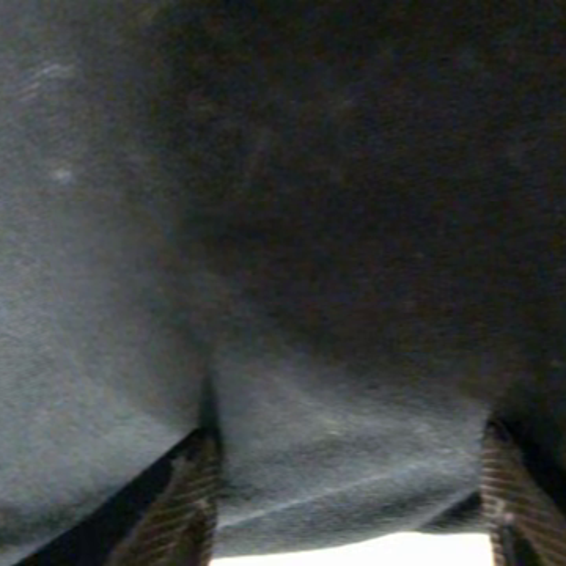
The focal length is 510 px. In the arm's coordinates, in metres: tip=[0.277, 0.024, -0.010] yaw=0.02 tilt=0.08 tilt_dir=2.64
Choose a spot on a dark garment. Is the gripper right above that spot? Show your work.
Dark garment: at (403, 217)
Where the gripper would land: (348, 444)
Error right in the picture ≈ 0.009 m
Error up in the picture ≈ 0.045 m
Picture right, in the arm's axes = (cos(yaw), sin(yaw)) = (cos(0.02), sin(0.02)) = (1.000, 0.020)
Picture up, in the arm's axes = (-sin(yaw), cos(yaw)) = (-0.020, 1.000)
Move = error right × picture right + error up × picture up = 0.009 × (1.000, 0.020) + 0.045 × (-0.020, 1.000) = (0.008, 0.045) m
Goal = tip + move = (0.277, 0.024) + (0.008, 0.045) = (0.285, 0.069) m
Length of the move = √(0.008² + 0.045²) = 0.046 m
Lined up (within 0.02 m)? 0.046 ≥ 0.02, so no
